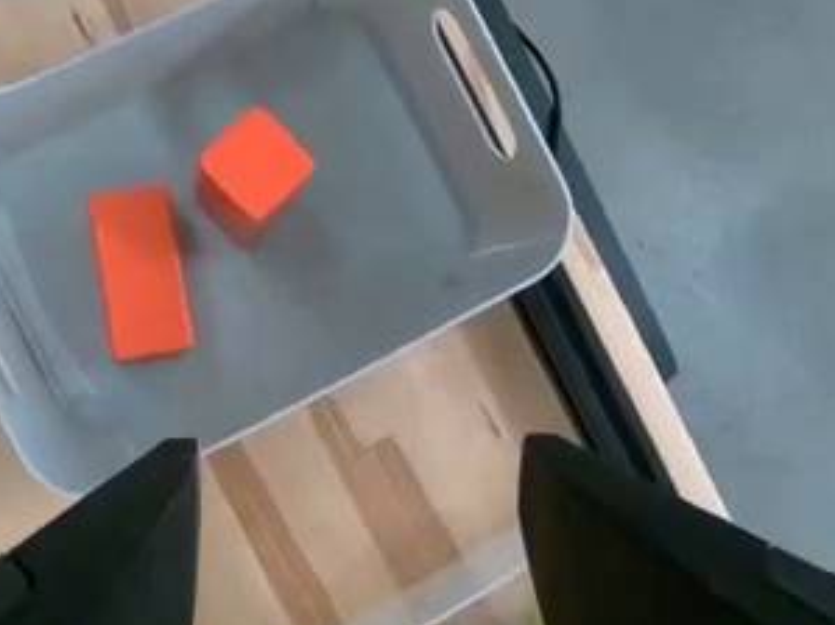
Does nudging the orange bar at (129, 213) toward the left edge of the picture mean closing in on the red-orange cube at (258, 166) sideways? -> no
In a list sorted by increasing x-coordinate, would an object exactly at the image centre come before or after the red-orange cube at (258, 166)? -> after
